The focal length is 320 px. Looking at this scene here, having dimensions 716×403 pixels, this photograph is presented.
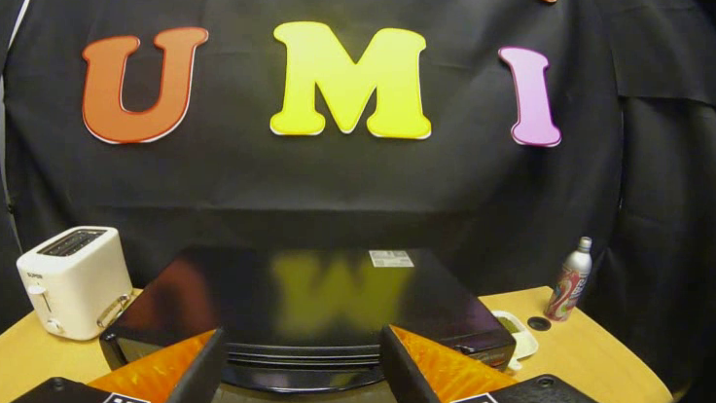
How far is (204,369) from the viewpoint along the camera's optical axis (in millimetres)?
98

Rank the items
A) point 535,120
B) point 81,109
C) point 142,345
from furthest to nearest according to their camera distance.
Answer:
1. point 535,120
2. point 81,109
3. point 142,345

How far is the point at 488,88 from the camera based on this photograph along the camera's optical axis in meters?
0.62

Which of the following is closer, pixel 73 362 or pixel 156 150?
pixel 73 362

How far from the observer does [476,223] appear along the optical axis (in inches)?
25.96

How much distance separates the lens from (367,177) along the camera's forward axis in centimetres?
59.6

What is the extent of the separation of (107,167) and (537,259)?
1050mm

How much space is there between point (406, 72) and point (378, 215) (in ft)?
1.11

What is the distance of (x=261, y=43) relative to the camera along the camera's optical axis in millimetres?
530

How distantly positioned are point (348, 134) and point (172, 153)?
1.138ft

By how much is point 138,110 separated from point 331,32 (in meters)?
0.44

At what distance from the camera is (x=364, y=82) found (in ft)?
1.89

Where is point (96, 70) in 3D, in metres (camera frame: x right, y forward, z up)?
(-0.554, 0.440, 0.335)

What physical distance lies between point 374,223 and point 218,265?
14.34 inches

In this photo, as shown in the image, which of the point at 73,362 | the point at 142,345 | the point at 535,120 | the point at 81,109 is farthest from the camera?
the point at 535,120

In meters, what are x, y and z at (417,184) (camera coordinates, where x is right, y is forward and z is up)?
(0.121, 0.617, 0.038)

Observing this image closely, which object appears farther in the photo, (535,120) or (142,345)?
(535,120)

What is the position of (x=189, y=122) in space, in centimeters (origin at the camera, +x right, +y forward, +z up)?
(-32.0, 51.8, 17.7)

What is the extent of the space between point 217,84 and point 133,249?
0.43 metres

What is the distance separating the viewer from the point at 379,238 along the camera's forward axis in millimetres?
620

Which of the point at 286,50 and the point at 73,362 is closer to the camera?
the point at 73,362

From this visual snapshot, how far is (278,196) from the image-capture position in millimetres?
570

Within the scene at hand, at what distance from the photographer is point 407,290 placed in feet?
0.91
